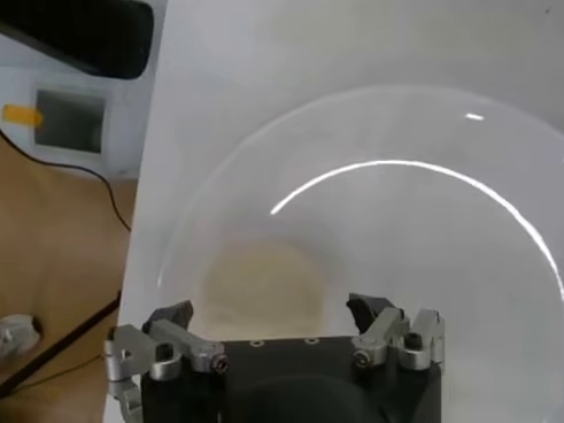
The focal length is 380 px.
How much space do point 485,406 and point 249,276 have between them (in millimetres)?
180

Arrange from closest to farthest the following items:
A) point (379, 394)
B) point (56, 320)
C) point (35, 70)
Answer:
point (379, 394) < point (35, 70) < point (56, 320)

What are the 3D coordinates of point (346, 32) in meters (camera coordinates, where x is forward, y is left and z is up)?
(0.280, -0.046, 0.129)

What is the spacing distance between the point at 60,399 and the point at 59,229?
0.510 meters

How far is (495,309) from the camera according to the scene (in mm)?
264

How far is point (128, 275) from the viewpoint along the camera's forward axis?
0.909 feet

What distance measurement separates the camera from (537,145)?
0.261 m

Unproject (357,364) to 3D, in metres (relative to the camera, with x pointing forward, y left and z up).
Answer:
(0.149, -0.029, -0.059)

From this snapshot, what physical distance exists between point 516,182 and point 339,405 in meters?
0.211

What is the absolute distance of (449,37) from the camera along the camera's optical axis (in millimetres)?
277

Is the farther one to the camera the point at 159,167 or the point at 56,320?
the point at 56,320

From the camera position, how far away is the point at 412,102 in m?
0.255

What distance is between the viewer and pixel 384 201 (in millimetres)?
267

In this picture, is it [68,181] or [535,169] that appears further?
[68,181]

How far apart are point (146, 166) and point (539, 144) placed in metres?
0.271

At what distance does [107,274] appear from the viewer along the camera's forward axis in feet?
3.492

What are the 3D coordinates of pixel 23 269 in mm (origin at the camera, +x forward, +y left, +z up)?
(1076, 776, -174)

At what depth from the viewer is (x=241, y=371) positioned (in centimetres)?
14.3

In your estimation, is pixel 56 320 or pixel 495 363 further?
pixel 56 320

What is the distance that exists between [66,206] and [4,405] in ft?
2.105

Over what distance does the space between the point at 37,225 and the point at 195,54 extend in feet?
3.447

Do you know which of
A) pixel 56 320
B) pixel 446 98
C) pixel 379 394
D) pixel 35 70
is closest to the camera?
pixel 379 394

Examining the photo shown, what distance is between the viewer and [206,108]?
281mm
